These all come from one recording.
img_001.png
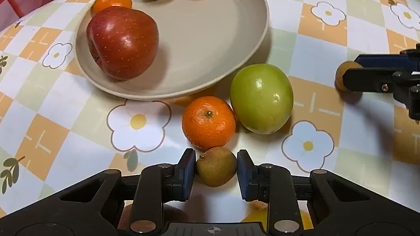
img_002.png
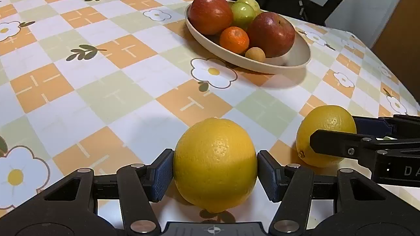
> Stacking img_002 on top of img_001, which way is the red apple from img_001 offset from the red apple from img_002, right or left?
left
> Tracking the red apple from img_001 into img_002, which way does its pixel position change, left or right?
right
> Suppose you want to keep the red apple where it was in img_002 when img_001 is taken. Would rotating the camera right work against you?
yes
